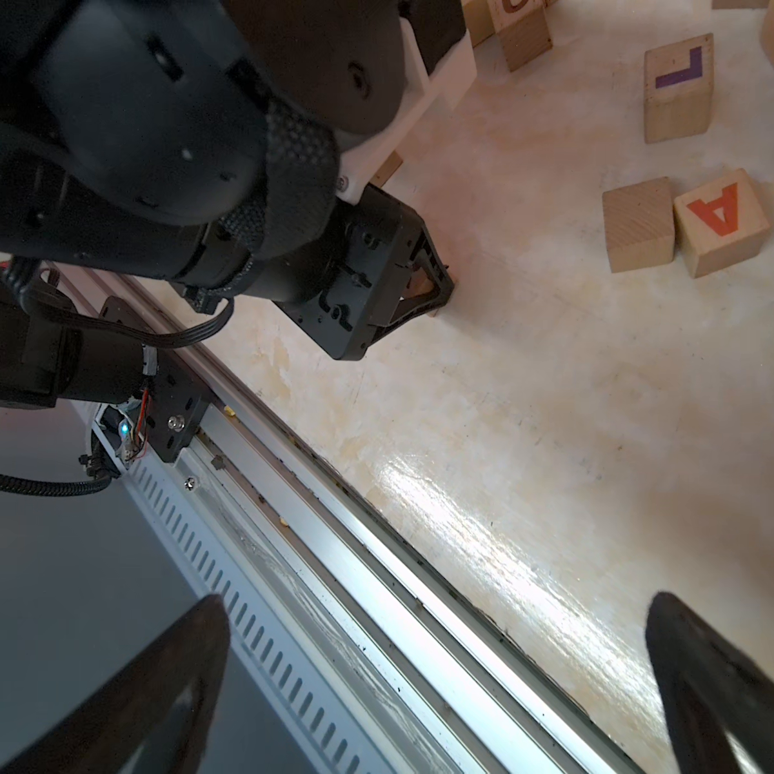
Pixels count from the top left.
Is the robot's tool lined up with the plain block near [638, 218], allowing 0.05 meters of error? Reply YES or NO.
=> NO
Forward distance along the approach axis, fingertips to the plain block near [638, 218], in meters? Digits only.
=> 0.153
